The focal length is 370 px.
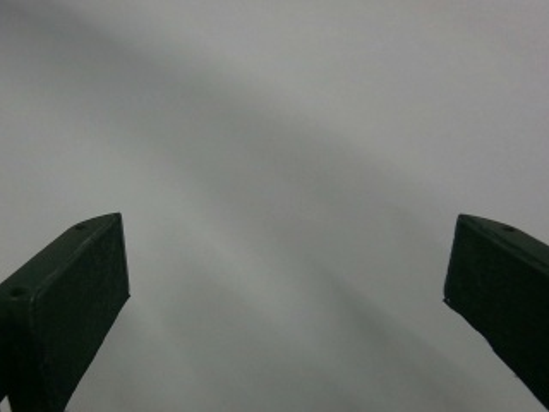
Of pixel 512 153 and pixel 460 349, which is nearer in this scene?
pixel 460 349

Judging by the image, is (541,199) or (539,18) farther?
(539,18)

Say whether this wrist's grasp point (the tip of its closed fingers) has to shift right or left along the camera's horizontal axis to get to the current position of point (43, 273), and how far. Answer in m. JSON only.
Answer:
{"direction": "left", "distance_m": 0.041}

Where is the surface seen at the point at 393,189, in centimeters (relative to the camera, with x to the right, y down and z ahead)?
(4.8, -0.7, 15.5)

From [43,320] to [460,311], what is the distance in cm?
9.0

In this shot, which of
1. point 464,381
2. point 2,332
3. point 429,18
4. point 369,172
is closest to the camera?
point 2,332

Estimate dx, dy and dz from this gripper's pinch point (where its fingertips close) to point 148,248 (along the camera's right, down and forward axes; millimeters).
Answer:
(-44, 8, 9)

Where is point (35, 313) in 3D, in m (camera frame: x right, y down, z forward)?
(-0.037, 0.017, 0.055)

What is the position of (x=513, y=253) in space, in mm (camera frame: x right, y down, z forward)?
(47, 9, 76)

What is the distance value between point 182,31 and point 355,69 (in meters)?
0.092

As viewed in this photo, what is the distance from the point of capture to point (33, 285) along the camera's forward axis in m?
0.057

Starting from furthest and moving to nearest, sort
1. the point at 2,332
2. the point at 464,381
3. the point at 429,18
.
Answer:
the point at 429,18 → the point at 464,381 → the point at 2,332

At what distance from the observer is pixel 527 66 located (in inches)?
8.83

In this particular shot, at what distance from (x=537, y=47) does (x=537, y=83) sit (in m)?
0.040

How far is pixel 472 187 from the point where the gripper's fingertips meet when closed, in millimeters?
97

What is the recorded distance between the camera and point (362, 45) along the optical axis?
20.8cm

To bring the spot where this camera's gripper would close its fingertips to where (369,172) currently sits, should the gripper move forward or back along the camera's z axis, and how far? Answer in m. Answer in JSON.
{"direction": "forward", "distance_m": 0.045}

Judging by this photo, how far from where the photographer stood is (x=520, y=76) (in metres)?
0.217

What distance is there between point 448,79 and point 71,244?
7.93 inches

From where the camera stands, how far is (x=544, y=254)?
73 millimetres

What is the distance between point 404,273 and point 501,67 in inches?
6.19

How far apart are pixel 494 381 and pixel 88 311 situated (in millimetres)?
118

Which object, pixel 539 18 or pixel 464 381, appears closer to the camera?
pixel 464 381

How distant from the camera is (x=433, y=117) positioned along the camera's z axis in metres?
0.183

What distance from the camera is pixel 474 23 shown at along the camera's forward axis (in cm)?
24.2

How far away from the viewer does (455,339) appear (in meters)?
0.123

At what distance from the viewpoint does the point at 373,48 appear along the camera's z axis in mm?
207
